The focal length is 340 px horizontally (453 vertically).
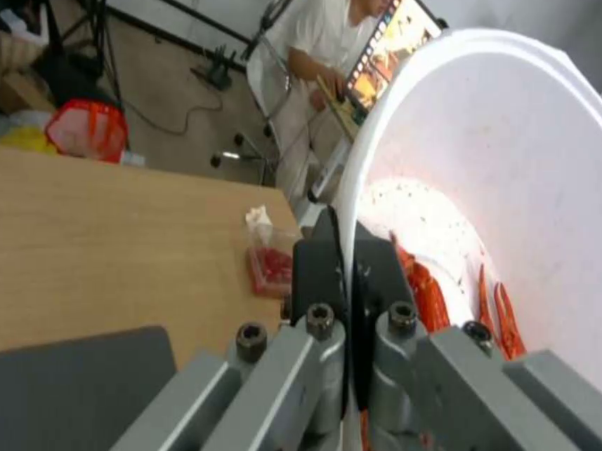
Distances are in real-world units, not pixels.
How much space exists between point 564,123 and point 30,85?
1942 millimetres

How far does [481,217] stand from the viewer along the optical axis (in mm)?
219

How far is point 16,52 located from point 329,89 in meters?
1.404

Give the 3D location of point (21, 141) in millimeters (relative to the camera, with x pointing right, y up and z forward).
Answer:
(-917, 207, 1137)

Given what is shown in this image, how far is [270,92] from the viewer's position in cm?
200.7

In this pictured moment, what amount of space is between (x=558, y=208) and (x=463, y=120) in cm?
7.2

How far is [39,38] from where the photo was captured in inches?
64.83

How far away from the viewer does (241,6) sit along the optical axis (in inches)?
120.11

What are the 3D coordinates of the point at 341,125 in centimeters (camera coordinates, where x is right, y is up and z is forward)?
(17.0, 31.6, 144.0)

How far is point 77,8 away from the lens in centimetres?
229.4

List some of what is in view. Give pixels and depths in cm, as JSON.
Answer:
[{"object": "white tissue", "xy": [258, 217], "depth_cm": 77.5}]

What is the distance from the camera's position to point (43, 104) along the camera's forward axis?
1470 mm

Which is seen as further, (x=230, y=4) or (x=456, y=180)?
(x=230, y=4)

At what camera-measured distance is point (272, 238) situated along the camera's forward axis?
2.295 ft

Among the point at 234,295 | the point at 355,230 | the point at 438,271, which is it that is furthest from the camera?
the point at 234,295

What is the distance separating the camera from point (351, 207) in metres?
0.125

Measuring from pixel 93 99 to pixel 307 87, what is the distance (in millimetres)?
1087

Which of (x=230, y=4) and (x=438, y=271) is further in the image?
(x=230, y=4)
